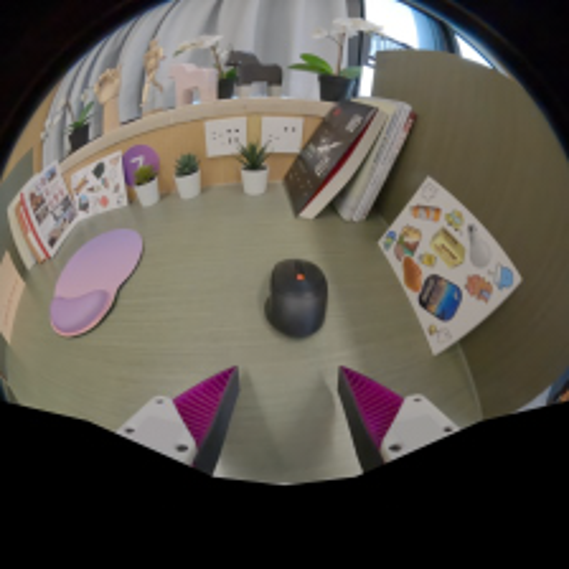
Q: Give me the range from the camera to pixel (265, 278).
A: About 28.7cm from the camera.
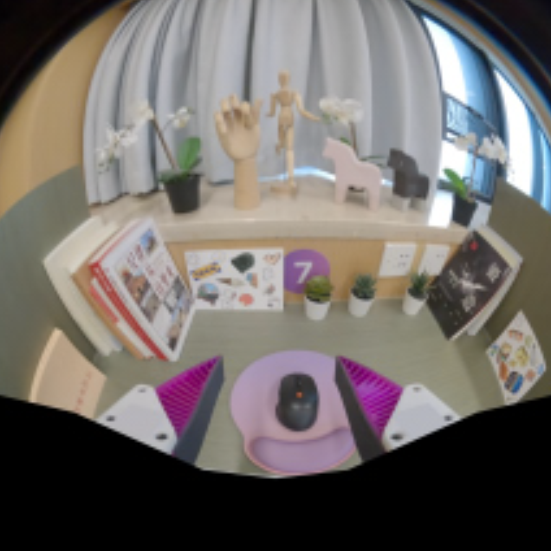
Q: Give me the range from the camera to pixel (230, 367).
A: About 40.4cm from the camera.
